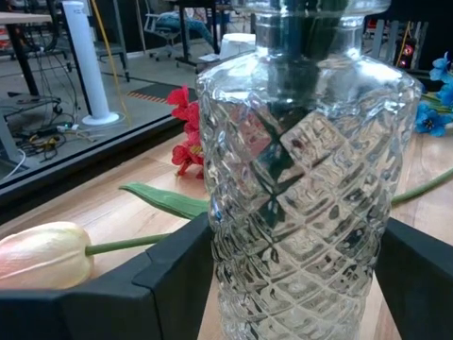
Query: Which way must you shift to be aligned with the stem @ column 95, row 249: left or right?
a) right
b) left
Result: b
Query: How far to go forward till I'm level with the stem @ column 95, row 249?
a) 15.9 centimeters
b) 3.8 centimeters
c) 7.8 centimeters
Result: b
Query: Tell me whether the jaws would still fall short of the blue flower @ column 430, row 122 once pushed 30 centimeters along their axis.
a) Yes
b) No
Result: b
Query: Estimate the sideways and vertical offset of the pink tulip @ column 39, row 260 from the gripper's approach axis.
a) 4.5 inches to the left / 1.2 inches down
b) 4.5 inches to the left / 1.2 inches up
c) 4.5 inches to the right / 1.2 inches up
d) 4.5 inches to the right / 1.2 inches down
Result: a
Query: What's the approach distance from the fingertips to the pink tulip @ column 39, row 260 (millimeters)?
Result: 20 millimeters
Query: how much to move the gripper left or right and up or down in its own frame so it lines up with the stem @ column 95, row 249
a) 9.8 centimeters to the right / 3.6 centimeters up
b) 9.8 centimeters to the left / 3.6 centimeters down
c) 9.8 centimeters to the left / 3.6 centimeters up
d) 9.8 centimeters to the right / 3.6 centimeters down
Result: b
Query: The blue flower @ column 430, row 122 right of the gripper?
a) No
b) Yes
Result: b
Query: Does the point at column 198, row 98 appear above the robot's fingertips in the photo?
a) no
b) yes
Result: b
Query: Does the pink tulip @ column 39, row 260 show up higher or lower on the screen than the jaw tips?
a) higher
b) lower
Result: b
